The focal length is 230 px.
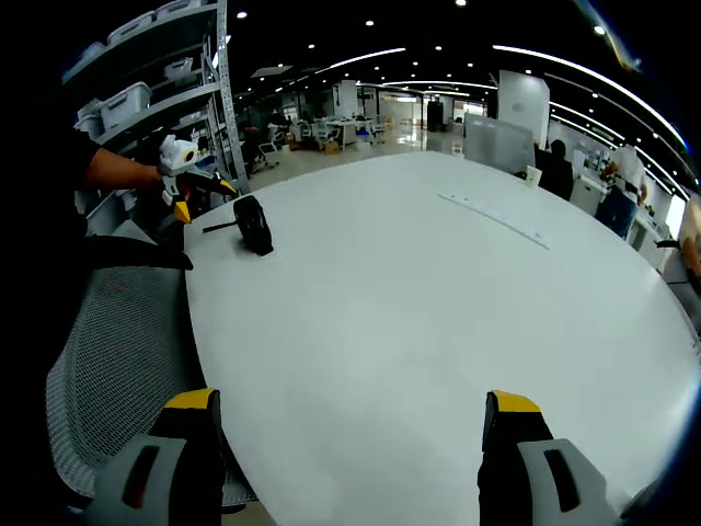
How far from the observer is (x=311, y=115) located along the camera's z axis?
4.788 meters

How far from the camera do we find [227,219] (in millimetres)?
501

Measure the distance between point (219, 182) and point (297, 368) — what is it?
424 mm

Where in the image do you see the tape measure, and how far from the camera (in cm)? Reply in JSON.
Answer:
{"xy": [252, 226], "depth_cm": 35.7}

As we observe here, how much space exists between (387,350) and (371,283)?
0.099 m

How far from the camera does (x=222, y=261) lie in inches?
14.25

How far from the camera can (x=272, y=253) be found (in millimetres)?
361

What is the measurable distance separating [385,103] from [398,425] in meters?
6.484

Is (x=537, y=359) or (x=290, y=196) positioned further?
(x=290, y=196)

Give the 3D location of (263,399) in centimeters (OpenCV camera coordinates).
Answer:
(-8.5, 11.5, 18.8)

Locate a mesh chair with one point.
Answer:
(121,351)

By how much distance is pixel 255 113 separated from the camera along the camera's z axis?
13.962 feet

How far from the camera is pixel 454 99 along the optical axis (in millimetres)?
4136

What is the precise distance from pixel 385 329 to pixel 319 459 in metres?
0.148

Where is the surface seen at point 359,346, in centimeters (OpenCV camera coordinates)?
(0.7, 6.9, 22.9)

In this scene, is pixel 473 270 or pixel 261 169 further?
pixel 261 169

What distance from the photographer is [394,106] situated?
4.676m

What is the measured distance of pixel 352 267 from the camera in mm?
322

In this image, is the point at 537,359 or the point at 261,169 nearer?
the point at 537,359
